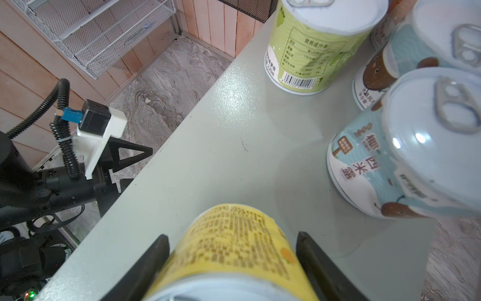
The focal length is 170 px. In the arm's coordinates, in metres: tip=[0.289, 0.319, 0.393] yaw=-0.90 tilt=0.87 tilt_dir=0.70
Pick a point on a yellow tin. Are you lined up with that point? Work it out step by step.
Yellow tin: at (234, 262)
Spot straight below the gripper: (226, 243)
Offset right in the image: about 0.004 m
Offset up in the image: about -0.003 m
Image right, in the arm's axes = (cos(yaw), sin(yaw)) = (cos(-0.90), sin(-0.90)) = (0.622, -0.783)
Image up, in the arm's axes = (-sin(yaw), cos(yaw)) = (0.783, 0.622)
Move = offset right * image right + offset up * image up = 0.004 * (0.622, -0.783) + (-0.003) * (0.783, 0.622) = (0.000, -0.005) m
Goal = tip + move = (0.289, 0.319) + (0.000, -0.005) = (0.289, 0.314) m
Length of the move = sqrt(0.000^2 + (-0.005)^2) = 0.005 m
Lined up (within 0.02 m)? 0.005 < 0.02, so yes
